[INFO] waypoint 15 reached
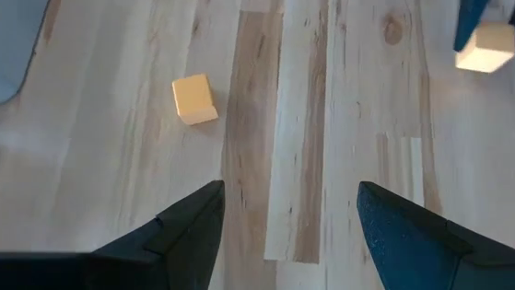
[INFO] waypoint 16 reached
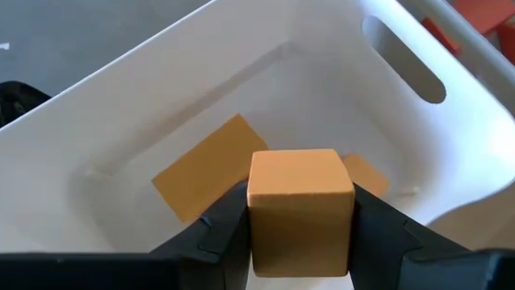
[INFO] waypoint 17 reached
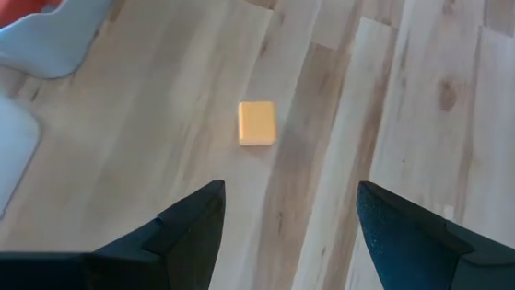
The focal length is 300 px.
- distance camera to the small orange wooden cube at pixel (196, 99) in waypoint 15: 9.4 in
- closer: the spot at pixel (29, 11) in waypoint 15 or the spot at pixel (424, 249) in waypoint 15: the spot at pixel (424, 249) in waypoint 15
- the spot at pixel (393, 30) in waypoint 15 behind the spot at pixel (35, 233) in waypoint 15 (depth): 1.6 in
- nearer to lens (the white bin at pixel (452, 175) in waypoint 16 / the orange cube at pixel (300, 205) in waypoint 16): the orange cube
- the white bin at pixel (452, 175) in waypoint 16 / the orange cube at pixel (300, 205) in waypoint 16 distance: 4.4 in
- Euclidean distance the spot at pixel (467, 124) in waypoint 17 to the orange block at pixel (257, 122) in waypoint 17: 8.5 in
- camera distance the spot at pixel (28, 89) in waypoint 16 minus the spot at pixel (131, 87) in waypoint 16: 1.7 in
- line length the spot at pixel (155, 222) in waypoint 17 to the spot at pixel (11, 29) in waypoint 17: 7.5 in
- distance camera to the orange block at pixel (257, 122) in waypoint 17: 9.4 in
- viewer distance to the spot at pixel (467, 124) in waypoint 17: 11.3 in
